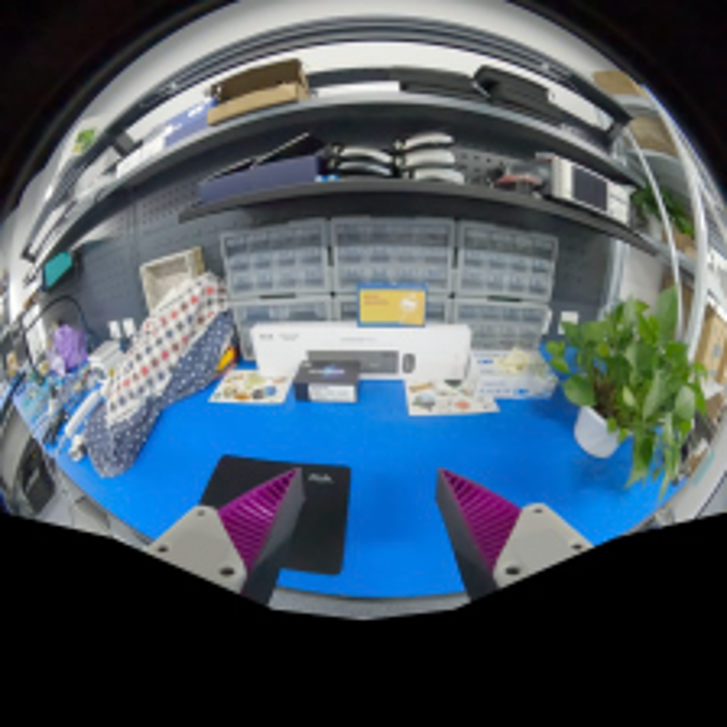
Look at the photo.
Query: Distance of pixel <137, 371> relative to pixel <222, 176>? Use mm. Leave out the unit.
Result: 519
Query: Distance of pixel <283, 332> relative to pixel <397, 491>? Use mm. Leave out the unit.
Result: 449
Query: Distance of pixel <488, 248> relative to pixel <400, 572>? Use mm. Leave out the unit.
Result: 673
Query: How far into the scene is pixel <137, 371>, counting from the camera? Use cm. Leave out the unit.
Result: 55
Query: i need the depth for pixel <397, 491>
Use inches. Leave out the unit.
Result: 17
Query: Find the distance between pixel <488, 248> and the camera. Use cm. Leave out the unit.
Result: 59
